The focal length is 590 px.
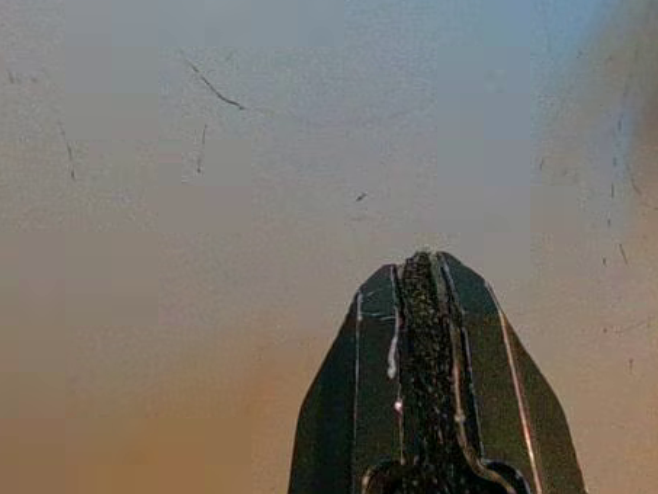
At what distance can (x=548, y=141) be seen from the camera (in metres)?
0.185

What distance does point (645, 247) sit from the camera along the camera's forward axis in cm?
22.4

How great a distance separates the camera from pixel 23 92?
135 mm

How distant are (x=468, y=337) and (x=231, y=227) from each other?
0.331 ft

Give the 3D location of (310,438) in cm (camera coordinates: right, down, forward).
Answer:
(-0.2, 2.3, 7.5)

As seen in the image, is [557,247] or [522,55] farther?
[557,247]

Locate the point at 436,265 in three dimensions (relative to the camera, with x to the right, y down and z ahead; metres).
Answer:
(0.017, 0.003, 0.093)

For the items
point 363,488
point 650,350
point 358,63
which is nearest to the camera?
point 363,488

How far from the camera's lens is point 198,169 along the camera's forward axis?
0.511 ft

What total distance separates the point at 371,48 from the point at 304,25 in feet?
0.063

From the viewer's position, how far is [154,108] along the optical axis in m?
0.145

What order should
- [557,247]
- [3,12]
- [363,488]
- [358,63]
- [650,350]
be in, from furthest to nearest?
[650,350] > [557,247] > [358,63] > [3,12] > [363,488]

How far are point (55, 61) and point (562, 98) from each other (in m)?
0.142

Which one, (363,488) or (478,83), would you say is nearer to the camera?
(363,488)

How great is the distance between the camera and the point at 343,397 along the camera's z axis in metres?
0.077

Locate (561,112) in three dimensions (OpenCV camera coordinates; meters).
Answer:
(0.073, -0.042, 0.181)

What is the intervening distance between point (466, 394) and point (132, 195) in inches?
4.36

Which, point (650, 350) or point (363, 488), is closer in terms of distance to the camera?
point (363, 488)

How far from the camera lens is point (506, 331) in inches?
3.16

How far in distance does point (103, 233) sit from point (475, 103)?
11.0cm

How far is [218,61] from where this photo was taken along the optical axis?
5.66 inches

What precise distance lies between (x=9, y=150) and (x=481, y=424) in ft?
0.410

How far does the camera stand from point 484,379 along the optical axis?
7.3cm
